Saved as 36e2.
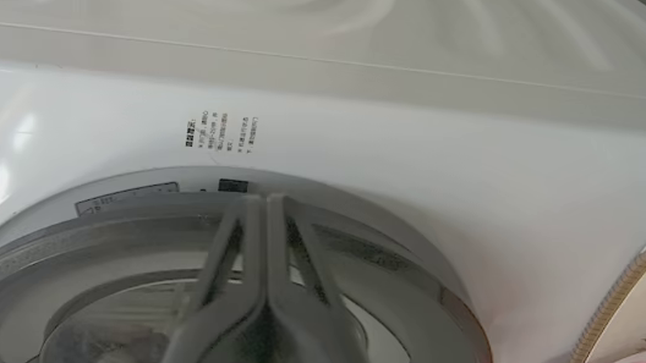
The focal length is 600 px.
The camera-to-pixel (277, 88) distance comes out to 15.8 inches.
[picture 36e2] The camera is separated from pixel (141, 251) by 16.5 inches.
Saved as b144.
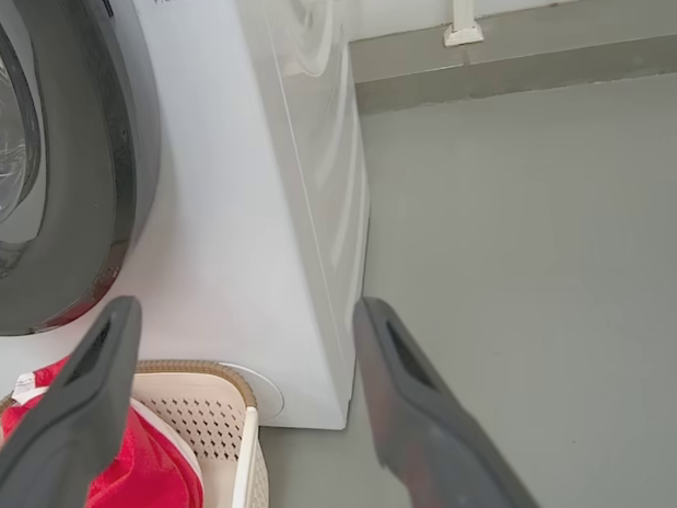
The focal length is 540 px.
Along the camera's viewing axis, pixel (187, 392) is 21.2 inches out.
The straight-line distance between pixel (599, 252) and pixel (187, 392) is 21.2 inches.
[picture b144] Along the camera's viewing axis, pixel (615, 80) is 42.7 inches out.
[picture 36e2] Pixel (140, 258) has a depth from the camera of 17.1 inches.
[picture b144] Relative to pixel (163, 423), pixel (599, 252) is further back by 9.0 inches.
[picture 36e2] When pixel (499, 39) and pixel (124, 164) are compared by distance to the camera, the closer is pixel (124, 164).
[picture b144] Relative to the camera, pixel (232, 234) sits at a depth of 16.5 inches.
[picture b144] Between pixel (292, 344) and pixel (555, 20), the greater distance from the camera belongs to pixel (555, 20).
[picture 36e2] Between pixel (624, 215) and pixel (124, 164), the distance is 15.1 inches.
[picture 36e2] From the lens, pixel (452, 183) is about 18.0 inches away.
